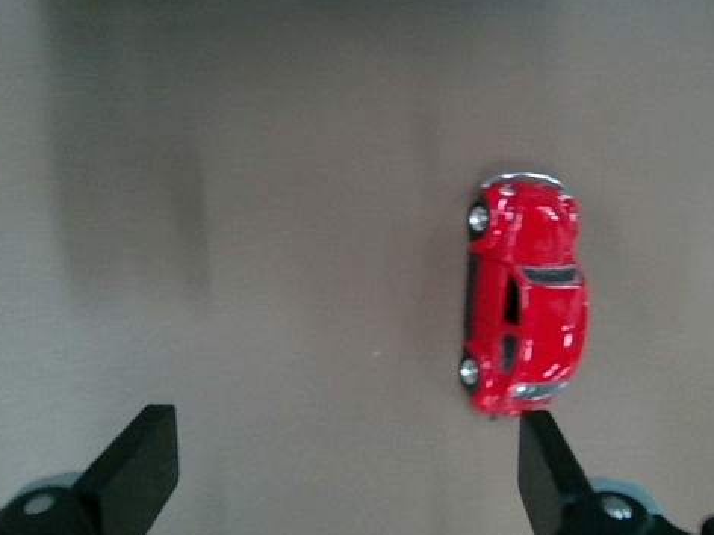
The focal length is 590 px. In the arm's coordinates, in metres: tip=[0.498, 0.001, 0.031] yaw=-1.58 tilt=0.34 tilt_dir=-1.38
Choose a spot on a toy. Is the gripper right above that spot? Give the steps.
Toy: pixel (525, 328)
Spot straight below the gripper: (311, 362)
Gap right in the picture ≈ 0.073 m
Gap up in the picture ≈ 0.014 m
Picture right, in the arm's axes = (cos(yaw), sin(yaw)) = (cos(-1.58), sin(-1.58)) = (-0.009, -1.000)
Picture up, in the arm's axes = (-sin(yaw), cos(yaw)) = (1.000, -0.009)
Move = gap right × picture right + gap up × picture up = 0.073 × (-0.009, -1.000) + 0.014 × (1.000, -0.009) = (0.013, -0.073) m
Target = tip + move = (0.498, 0.001) + (0.013, -0.073) = (0.511, -0.072) m
Distance to move = √(0.013² + (-0.073)²) = 0.074 m
Lined up (within 0.02 m)? 0.074 ≥ 0.02, so no
